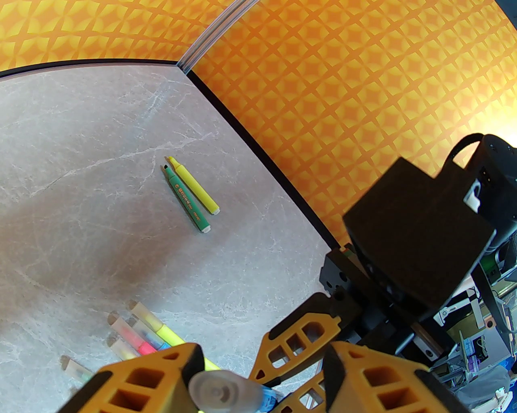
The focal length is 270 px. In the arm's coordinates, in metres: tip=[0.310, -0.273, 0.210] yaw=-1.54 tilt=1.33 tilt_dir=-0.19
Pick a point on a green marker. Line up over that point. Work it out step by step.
Green marker: pixel (175, 181)
Going straight down, the gripper lands at: (243, 342)
Error right in the picture ≈ 0.021 m (as if seen from straight overhead; perspective puts the point's pixel left of the landing spot)
Error up in the picture ≈ 0.284 m
Picture right, in the arm's axes = (cos(yaw), sin(yaw)) = (cos(-1.54), sin(-1.54)) = (0.031, -1.000)
Picture up, in the arm's axes = (-sin(yaw), cos(yaw)) = (1.000, 0.031)
Move = error right · picture right + error up · picture up = 0.021 · (0.031, -1.000) + 0.284 · (1.000, 0.031) = (0.285, -0.012) m
New position = tip + move = (0.310, -0.273) + (0.285, -0.012) = (0.595, -0.285) m
Distance to move = √(0.285² + (-0.012)²) = 0.285 m
Lined up before the move (within 0.02 m)? 0.285 ≥ 0.02, so no
